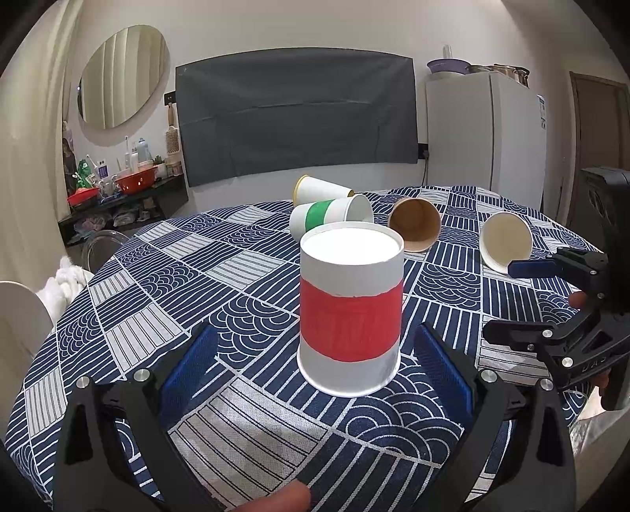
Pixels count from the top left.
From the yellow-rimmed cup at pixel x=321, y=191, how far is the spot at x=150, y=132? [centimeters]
Looks like 100 centimeters.
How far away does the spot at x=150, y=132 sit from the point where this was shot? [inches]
Maybe 33 inches.
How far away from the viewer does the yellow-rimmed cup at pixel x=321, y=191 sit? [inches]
About 16 inches.
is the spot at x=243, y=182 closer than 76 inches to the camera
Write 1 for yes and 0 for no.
1
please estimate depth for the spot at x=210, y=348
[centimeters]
10 centimeters from the camera.
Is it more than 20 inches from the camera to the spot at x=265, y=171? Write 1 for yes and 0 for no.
1
